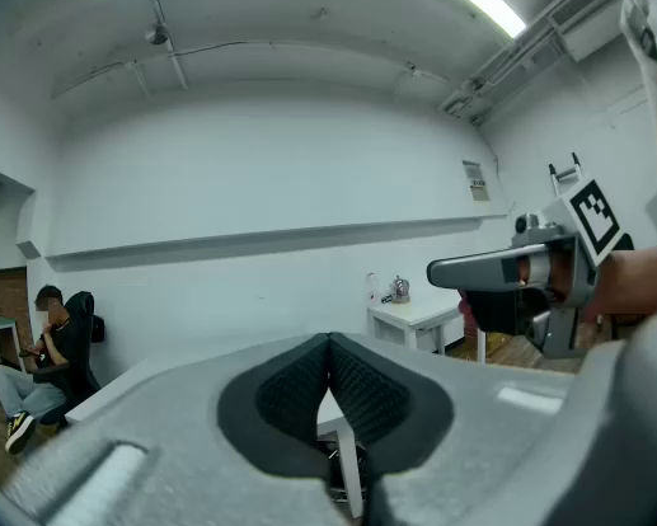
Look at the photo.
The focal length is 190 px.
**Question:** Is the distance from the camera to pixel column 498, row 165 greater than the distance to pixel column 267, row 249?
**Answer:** yep

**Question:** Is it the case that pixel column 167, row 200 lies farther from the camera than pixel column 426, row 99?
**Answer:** nope

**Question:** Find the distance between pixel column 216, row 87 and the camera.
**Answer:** approx. 1.28 m

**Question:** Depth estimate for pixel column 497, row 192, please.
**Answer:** approx. 2.06 m

